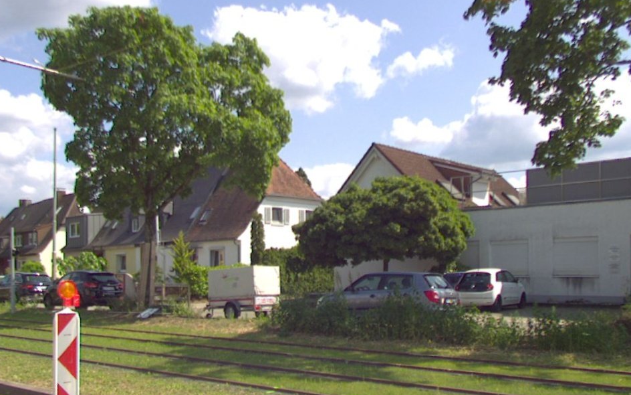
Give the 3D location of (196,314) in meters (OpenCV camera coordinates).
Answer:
(-3.57, 3.40, 19.60)

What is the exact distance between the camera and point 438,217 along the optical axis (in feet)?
87.5

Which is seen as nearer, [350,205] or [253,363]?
[253,363]

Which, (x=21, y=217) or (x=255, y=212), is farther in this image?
(x=21, y=217)

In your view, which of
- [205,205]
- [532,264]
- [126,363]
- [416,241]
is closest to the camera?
[126,363]

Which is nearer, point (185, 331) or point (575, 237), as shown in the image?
point (185, 331)

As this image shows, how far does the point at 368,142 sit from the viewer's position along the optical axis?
3332cm

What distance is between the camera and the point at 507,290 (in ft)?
80.7

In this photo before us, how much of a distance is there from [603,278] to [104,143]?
64.3ft

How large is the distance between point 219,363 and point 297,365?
131cm

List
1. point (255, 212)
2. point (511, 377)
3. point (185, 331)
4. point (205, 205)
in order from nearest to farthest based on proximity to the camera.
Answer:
point (511, 377), point (185, 331), point (255, 212), point (205, 205)

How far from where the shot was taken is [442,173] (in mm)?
35248

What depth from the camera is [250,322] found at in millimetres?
17335

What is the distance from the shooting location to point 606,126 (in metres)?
14.1

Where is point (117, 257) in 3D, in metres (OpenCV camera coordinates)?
(-14.96, 4.39, 49.45)

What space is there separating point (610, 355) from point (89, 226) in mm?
47881

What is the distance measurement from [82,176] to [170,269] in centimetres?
1896

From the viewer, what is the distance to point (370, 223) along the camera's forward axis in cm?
2616

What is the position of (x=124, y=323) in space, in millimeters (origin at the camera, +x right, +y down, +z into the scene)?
(-5703, 3647, 19380)

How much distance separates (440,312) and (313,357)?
377cm

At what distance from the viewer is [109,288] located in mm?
26303

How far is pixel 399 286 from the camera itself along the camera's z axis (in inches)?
651

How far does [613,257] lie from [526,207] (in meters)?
3.95
